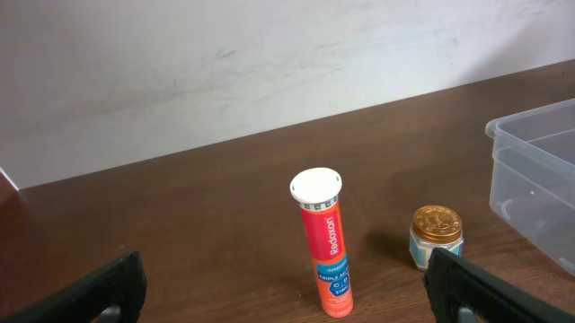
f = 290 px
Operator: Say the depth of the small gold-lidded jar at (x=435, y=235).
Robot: 238 mm.
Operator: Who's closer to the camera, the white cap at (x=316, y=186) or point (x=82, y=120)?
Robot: The white cap at (x=316, y=186).
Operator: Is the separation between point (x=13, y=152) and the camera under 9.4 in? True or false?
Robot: False.
